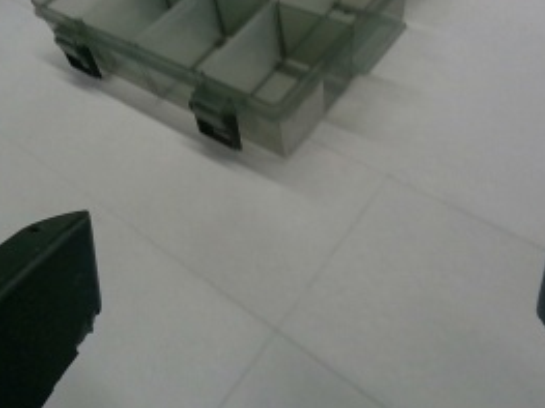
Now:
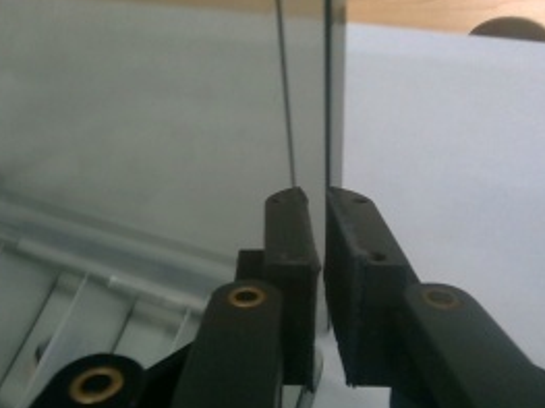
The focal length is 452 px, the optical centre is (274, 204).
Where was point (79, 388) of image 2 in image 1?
on the gripper
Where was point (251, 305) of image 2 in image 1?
on the gripper
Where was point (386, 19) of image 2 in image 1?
out of view
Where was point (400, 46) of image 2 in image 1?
out of view
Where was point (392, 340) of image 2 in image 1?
on the gripper
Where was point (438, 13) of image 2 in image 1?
out of view
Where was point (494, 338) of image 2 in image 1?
on the gripper
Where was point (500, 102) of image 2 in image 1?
out of view
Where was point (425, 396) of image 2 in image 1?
on the gripper
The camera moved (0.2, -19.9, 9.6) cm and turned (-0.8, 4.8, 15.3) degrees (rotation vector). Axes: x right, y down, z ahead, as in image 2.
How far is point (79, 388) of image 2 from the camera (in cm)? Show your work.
Same point in image 1: it moves with the camera, so can't triangulate
Estimated depth ≈ 5.6 cm
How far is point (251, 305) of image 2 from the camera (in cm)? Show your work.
Same point in image 1: it moves with the camera, so can't triangulate
Estimated depth ≈ 6.9 cm
